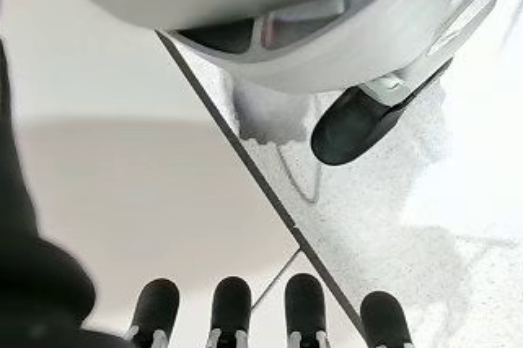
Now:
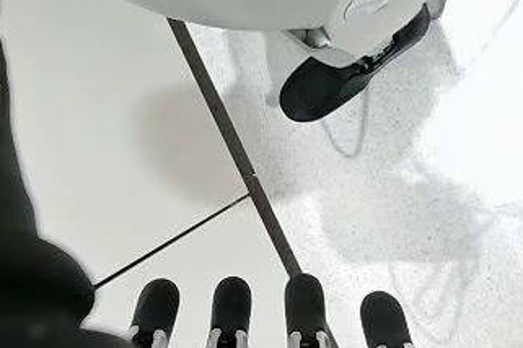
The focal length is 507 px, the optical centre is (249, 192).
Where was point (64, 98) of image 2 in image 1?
[125, 184]
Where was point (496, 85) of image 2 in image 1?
out of view
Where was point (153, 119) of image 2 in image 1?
[204, 188]
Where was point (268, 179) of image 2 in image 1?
[310, 228]
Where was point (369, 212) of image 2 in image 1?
[423, 247]
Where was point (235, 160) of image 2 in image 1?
[280, 215]
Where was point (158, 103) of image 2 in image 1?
[204, 171]
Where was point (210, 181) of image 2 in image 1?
[266, 242]
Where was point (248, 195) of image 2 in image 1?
[300, 250]
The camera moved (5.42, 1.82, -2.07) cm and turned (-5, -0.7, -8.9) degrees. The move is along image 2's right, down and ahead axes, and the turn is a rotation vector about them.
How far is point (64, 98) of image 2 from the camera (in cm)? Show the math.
In image 1: (125, 184)
Lens distortion: small
Without the rotation = (125, 184) rotated by (5, 0.7, 8.9) degrees = (137, 121)
Disparity in x = 137 - 64 = 73 px
Pixels from centre = 137 - 249 = -112 px
Depth = (focal length * move right - pixels from centre * move ahead) / disparity = (507 * 5.42 - (-112) * (-2.07)) / 73 = (2747.94 - 231.84) / 73 = 2516.1 / 73 = 34.5 cm
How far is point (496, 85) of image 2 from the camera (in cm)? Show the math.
In image 1: out of view, so can't triangulate
Estimated depth ~ 53.1 cm
